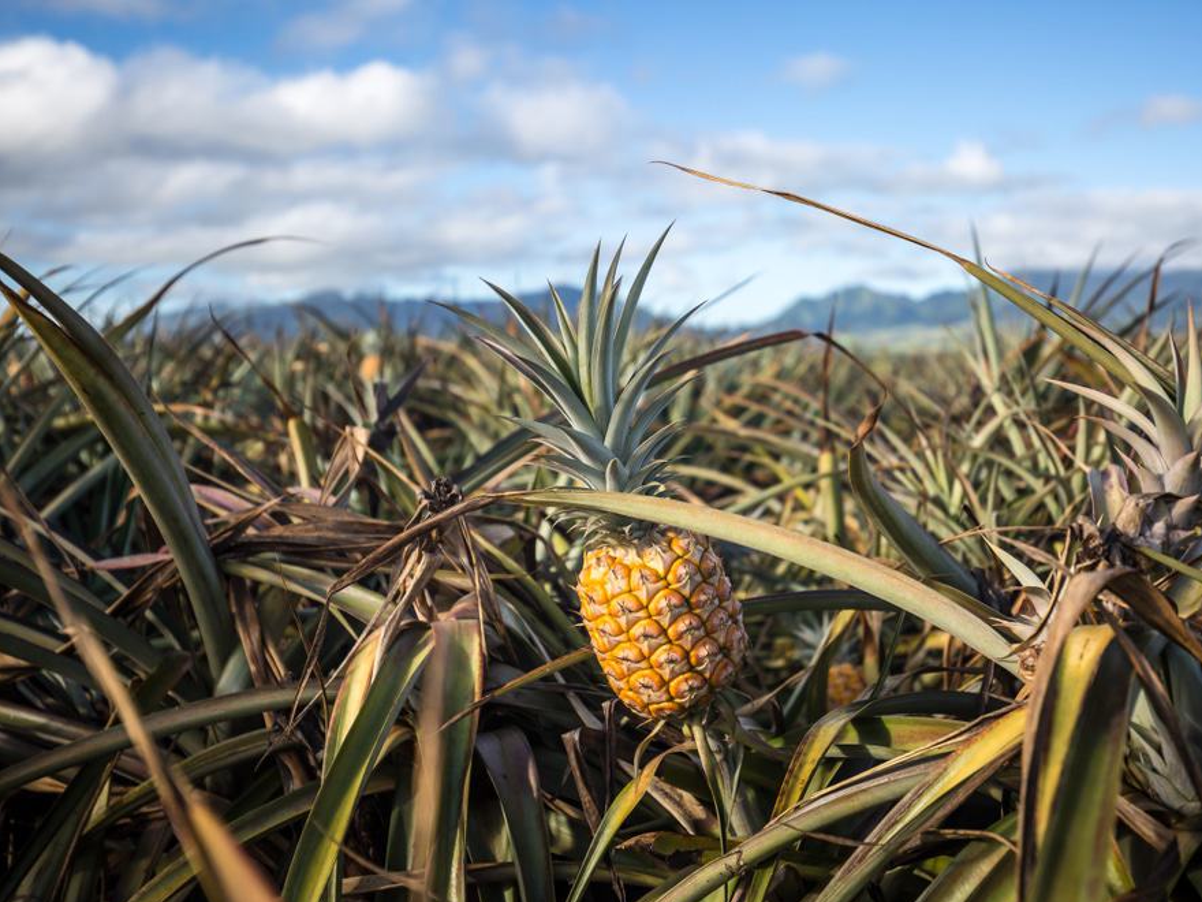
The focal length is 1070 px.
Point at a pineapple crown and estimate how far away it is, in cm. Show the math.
Pixel: (593, 379)
Edges: (552, 286), (637, 491)
Span in the image = √((637 - 552)² + (491 - 286)²) = 222 px
Actual span ≈ 16.5 cm
Depth = focal length · actual span / span in the image = 1070 · 16.5 / 222 = 79.5 cm
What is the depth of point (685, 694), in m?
0.772
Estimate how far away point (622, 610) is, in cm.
76.8
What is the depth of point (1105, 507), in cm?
74.0
